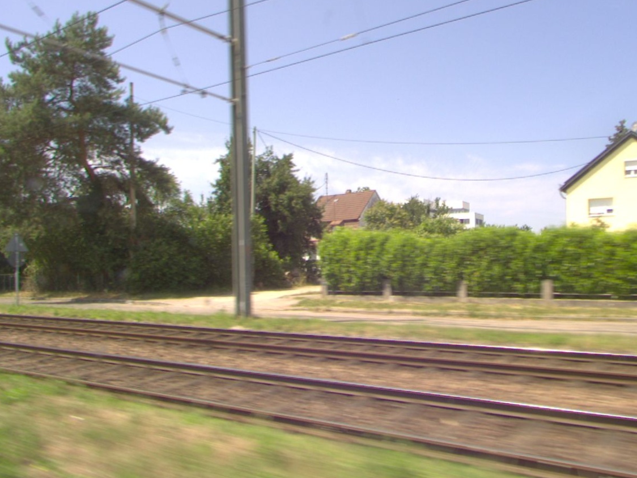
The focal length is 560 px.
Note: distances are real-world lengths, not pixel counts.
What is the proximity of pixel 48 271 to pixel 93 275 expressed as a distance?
4.01 metres

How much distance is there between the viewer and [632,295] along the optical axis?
53.7 ft

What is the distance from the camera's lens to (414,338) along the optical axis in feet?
37.1

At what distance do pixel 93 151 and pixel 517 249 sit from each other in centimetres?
2659

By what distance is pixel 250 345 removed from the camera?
11.0 metres

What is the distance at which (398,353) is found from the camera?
1009cm

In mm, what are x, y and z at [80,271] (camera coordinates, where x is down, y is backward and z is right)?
(1953, -35434, -14280)

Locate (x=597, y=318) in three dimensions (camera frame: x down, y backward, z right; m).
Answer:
(2.17, -15.00, 7.92)

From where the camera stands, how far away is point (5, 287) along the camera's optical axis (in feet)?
140

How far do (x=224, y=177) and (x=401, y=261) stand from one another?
23.3 metres

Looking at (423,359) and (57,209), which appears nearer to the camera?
(423,359)

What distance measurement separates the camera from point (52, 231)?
3033 centimetres

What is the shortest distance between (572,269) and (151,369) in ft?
45.0

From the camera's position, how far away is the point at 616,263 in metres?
16.5

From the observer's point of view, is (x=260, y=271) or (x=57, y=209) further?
(x=260, y=271)

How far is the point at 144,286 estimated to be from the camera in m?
31.5

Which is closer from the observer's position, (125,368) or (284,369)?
(284,369)

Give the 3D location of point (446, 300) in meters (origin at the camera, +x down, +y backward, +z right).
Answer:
(2.20, -20.16, 4.74)

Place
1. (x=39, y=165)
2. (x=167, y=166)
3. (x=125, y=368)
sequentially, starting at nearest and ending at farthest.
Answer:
1. (x=125, y=368)
2. (x=39, y=165)
3. (x=167, y=166)

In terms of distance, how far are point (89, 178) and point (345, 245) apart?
16.8 metres

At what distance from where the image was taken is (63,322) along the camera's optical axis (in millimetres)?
17342

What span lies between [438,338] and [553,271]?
8.58 meters

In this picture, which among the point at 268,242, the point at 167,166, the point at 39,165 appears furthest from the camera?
the point at 268,242
